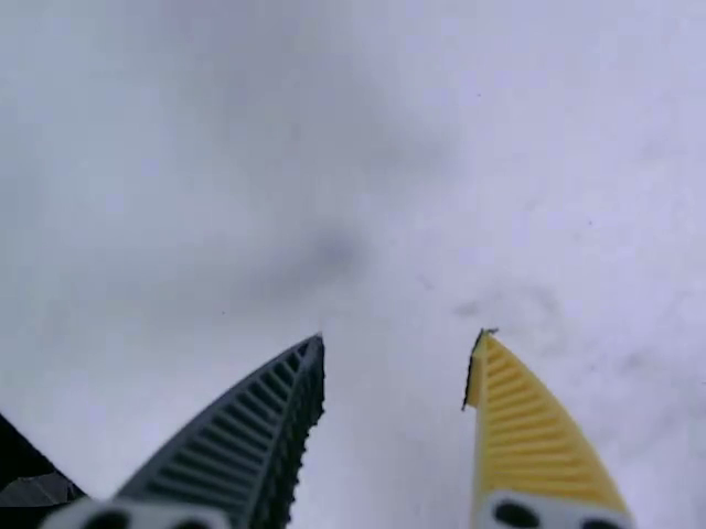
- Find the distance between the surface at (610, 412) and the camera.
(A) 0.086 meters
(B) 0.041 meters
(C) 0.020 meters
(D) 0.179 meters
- (D)
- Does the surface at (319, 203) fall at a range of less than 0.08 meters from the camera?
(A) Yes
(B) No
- (B)
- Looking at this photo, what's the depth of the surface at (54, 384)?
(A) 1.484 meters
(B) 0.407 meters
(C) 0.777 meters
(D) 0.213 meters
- (D)
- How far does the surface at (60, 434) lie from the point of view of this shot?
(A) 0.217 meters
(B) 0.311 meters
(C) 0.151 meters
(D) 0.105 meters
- (A)
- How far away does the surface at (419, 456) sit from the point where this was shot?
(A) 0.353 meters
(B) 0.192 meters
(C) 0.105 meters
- (B)
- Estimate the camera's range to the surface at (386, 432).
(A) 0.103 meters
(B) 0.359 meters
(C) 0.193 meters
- (C)
